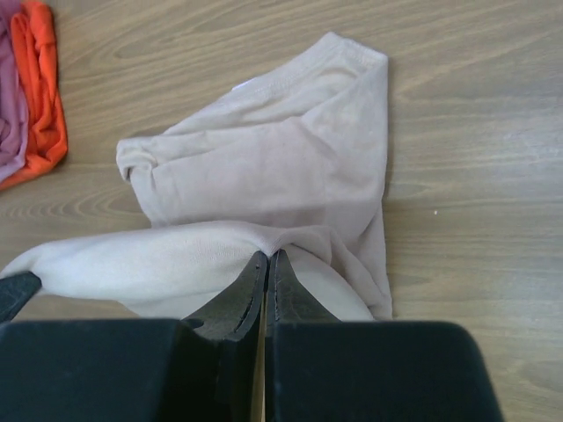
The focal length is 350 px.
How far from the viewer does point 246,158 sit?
1.046 ft

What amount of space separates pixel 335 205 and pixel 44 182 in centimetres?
41.2

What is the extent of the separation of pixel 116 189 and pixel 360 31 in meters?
0.314

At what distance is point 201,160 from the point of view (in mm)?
340

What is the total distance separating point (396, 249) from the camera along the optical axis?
27.9 cm

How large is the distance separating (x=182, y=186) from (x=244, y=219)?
0.253 feet

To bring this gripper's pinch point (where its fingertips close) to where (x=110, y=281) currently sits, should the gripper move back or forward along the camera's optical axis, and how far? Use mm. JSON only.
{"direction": "forward", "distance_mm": 54}

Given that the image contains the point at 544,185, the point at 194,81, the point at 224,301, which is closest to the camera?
the point at 224,301

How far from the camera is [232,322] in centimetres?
7.4

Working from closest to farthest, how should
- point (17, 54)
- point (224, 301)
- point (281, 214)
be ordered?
point (224, 301) < point (281, 214) < point (17, 54)

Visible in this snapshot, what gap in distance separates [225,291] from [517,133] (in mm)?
238

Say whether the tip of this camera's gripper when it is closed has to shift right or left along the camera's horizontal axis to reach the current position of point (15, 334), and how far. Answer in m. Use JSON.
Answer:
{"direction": "left", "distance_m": 0.021}

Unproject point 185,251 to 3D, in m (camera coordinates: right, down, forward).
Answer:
(-0.051, 0.019, 0.181)

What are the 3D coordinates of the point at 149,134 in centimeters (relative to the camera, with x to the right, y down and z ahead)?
(-14.6, -8.6, 37.8)

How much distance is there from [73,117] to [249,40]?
0.260 m

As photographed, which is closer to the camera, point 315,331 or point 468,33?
point 315,331

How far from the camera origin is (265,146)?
31.0 centimetres

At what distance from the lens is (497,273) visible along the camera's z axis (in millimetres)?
250

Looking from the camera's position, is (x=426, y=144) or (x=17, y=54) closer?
(x=426, y=144)

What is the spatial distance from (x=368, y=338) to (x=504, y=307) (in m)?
0.273

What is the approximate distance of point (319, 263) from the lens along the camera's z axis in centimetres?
19.6

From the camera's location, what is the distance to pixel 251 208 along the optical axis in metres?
0.324

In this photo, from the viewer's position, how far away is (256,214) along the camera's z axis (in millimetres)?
322

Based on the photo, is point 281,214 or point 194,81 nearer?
point 281,214

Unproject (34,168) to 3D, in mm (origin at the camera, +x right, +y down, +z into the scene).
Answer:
(-306, -56, 424)

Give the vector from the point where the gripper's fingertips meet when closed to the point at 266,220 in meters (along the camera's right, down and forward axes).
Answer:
(-0.010, -0.013, 0.169)

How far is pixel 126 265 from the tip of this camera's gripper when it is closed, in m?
0.099
